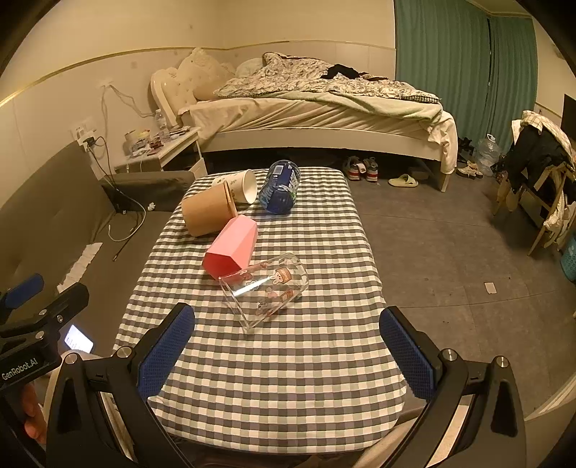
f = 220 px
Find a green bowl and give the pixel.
No green bowl in view, so I can't say.
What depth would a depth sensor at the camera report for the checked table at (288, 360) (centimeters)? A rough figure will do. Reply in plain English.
Approximately 23 centimetres.
